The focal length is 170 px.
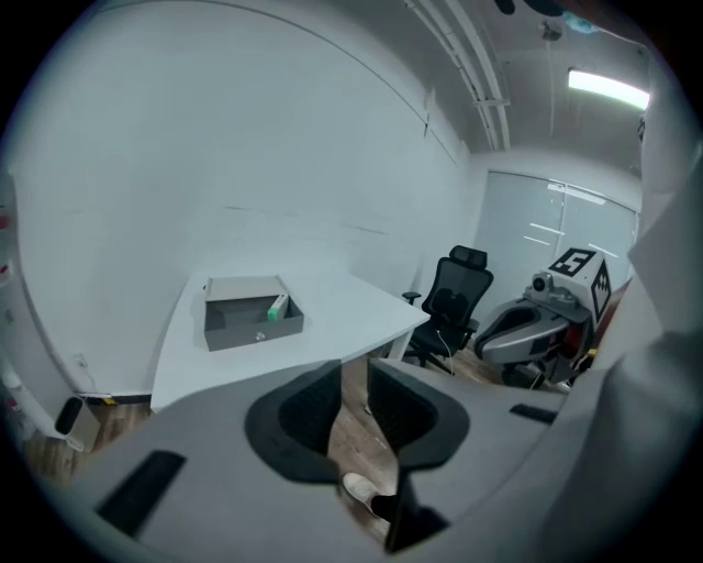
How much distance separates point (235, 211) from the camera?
1.878 ft

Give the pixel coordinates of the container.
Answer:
(250, 320)

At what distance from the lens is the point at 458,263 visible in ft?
4.47

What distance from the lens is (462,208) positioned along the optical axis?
1995 millimetres

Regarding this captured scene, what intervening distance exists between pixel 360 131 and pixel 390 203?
0.52 metres

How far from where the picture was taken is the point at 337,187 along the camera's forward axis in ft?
2.71

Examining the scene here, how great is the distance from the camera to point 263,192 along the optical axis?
2.021ft

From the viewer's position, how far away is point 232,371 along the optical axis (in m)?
0.25

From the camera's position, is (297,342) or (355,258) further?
(355,258)

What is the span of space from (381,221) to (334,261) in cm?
45.1

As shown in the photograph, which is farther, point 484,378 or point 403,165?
point 484,378

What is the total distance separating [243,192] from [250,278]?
15.06 inches

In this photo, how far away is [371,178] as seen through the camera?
93.9 cm

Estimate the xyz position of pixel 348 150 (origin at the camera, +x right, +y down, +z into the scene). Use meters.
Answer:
(-0.032, -0.725, 0.777)

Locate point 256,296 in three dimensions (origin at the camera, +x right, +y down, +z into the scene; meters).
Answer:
(-0.269, 0.042, 0.415)

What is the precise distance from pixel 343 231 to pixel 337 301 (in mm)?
479

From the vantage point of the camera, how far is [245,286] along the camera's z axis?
1.470ft
